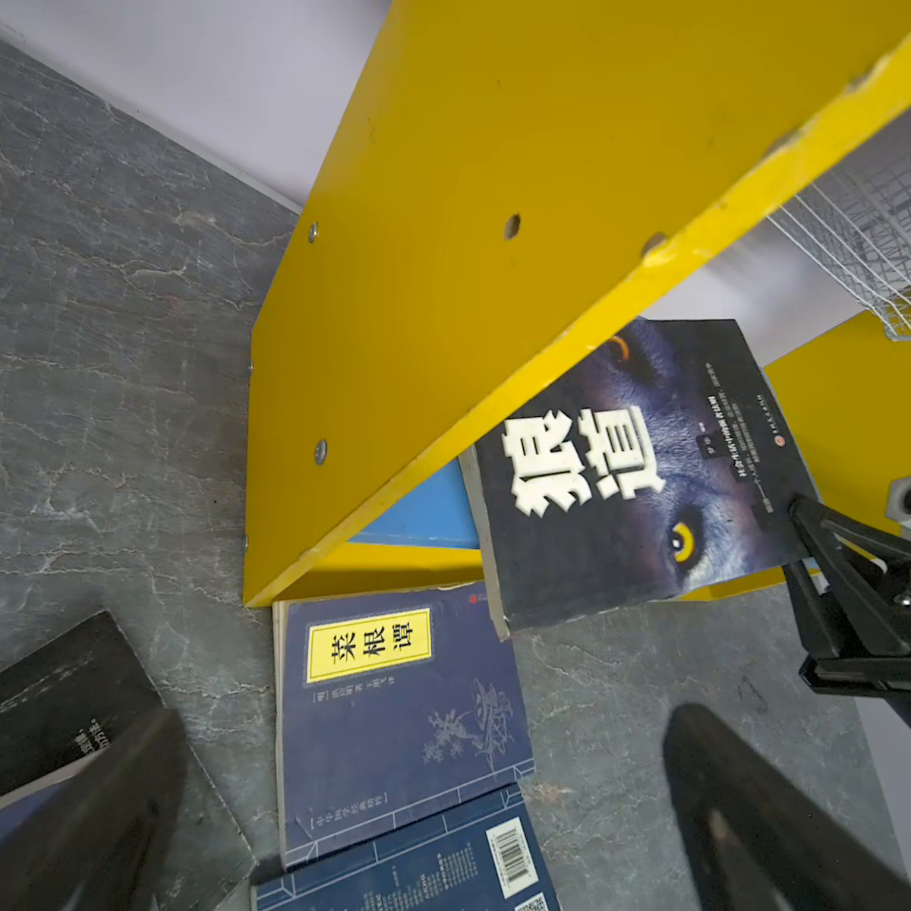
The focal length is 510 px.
Question: What's the depth of the yellow label at column 373, row 643 in this frame? No need to be exact.
Answer: Around 32 cm.

Question: side-to-side offset of the yellow label at column 373, row 643 from fingertips
No need to be exact.
Answer: Something like 2 cm to the left.

Question: Looking at the wrist camera feed, what's the up/down separation between the navy book at column 464, row 858 and the gripper's pointing line? No need to be exact.
Answer: Around 26 cm down, I think.

Question: Suppose you drive the end effector forward by 18 cm. Would you still come up short of the navy book at column 464, row 858?
Answer: no

Question: What's the distance between the gripper's fingertips and the black book at column 69, row 697? No need to be exact.
Answer: About 23 cm.

